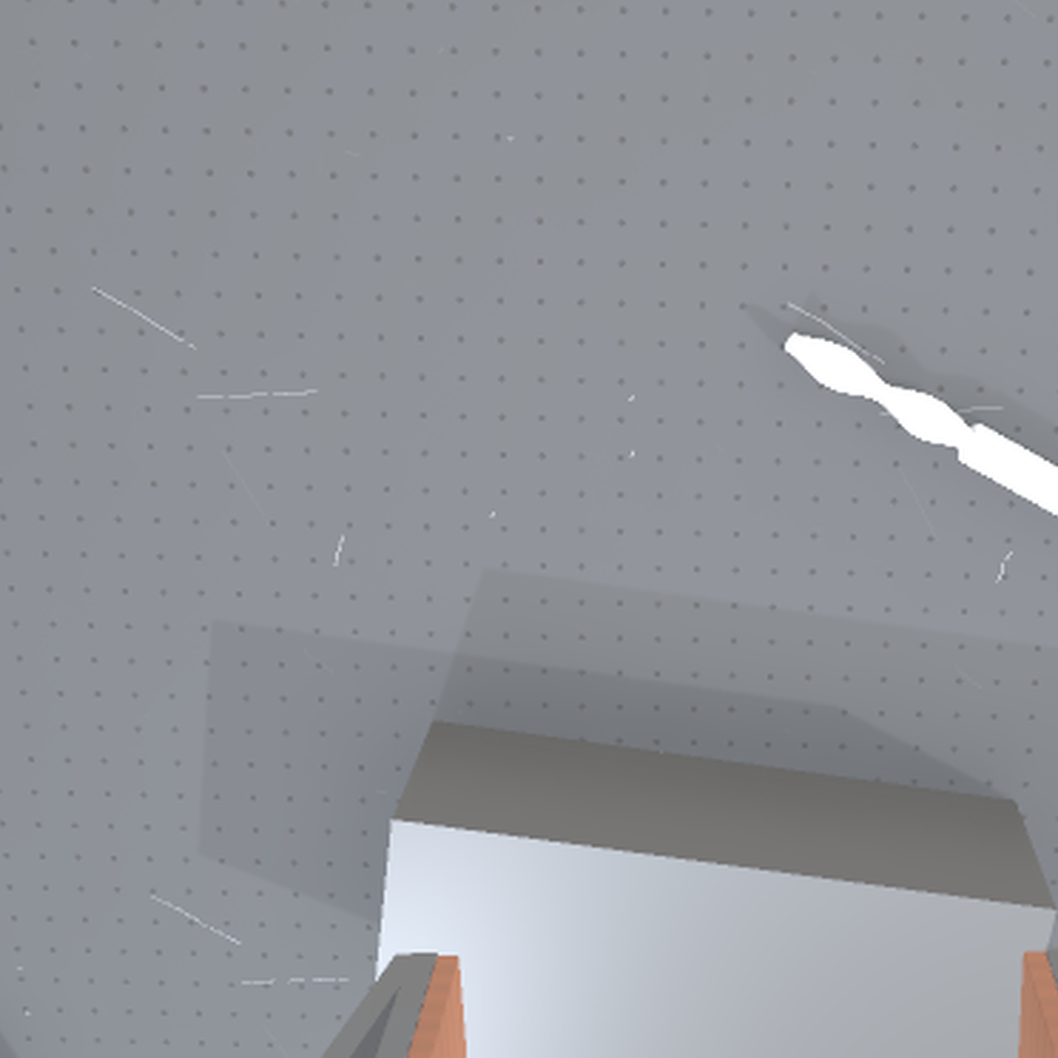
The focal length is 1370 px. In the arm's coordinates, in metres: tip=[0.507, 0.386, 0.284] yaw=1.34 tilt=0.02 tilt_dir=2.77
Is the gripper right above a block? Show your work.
Block: at (709, 905)
Going straight down, the gripper lands at: (729, 431)
Gap right in the picture ≈ -0.006 m
Gap up in the picture ≈ -0.096 m
Picture right, in the arm's axes = (cos(yaw), sin(yaw)) = (cos(1.34), sin(1.34)) = (0.229, 0.973)
Picture up, in the arm's axes = (-sin(yaw), cos(yaw)) = (-0.973, 0.229)
Move = gap right * picture right + gap up * picture up = -0.006 * (0.229, 0.973) + (-0.096) * (-0.973, 0.229) = (0.092, -0.028) m
Target = tip + move = (0.507, 0.386) + (0.092, -0.028) = (0.599, 0.358) m
Distance to move = sqrt(0.092^2 + (-0.028)^2) = 0.096 m
Lined up (within 0.02 m)? 0.096 >= 0.02, so no
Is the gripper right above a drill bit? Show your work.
Drill bit: at (957, 433)
Going straight down, the gripper lands at: (729, 431)
Gap right in the picture ≈ 0.052 m
Gap up in the picture ≈ 0.002 m
Picture right, in the arm's axes = (cos(yaw), sin(yaw)) = (cos(1.34), sin(1.34)) = (0.229, 0.973)
Picture up, in the arm's axes = (-sin(yaw), cos(yaw)) = (-0.973, 0.229)
Move = gap right * picture right + gap up * picture up = 0.052 * (0.229, 0.973) + 0.002 * (-0.973, 0.229) = (0.010, 0.051) m
Target = tip + move = (0.507, 0.386) + (0.010, 0.051) = (0.517, 0.437) m
Distance to move = sqrt(0.010^2 + 0.051^2) = 0.052 m
Lined up (within 0.02 m)? 0.052 >= 0.02, so no
